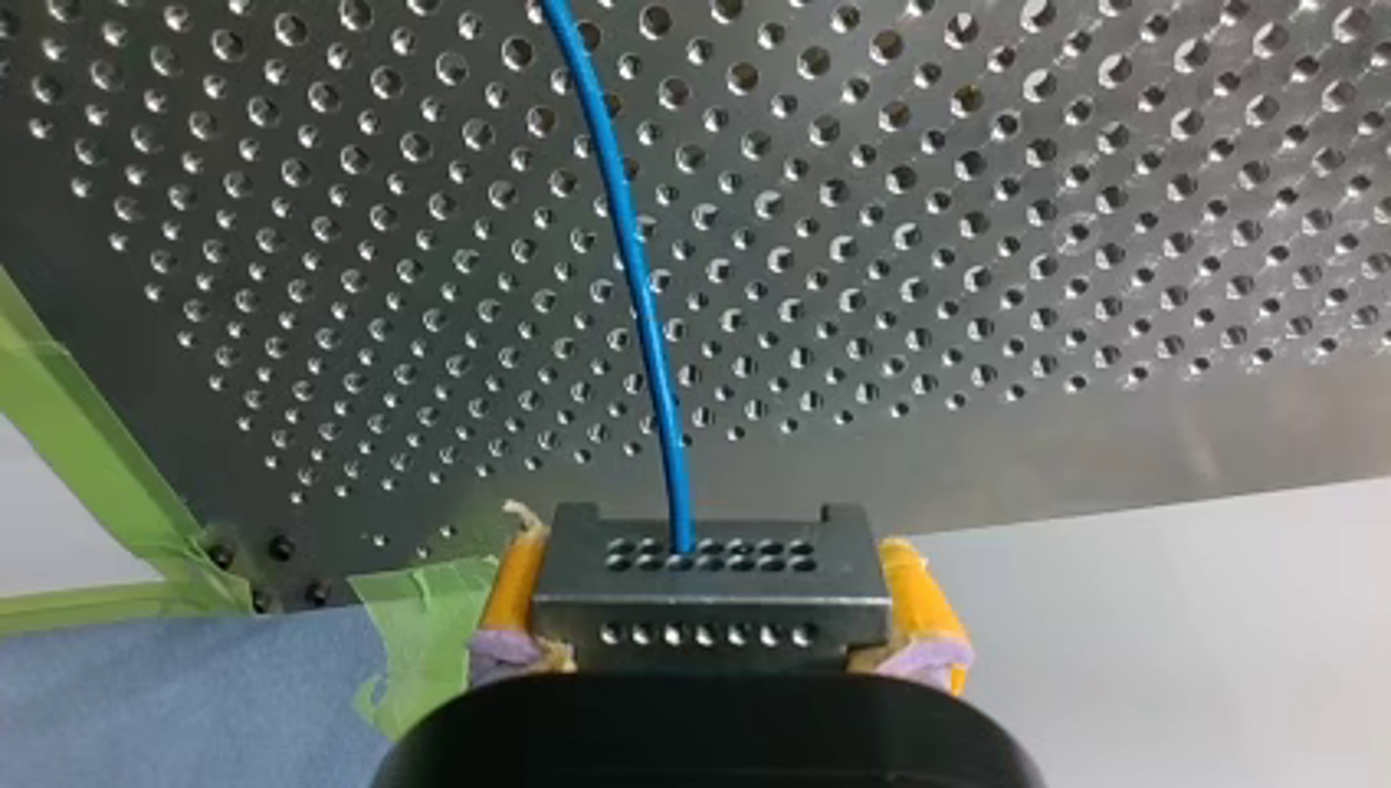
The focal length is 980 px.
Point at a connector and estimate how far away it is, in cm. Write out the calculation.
Pixel: (710, 572)
Edges: (536, 586), (887, 586)
Apparent size = 887 - 536 = 351 px
Real size ~ 4.0 cm
Depth = focal length * real size / apparent size = 980 * 4.0 / 351 = 11.2 cm
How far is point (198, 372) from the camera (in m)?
0.359
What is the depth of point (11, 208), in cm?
31.8
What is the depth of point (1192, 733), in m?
0.491
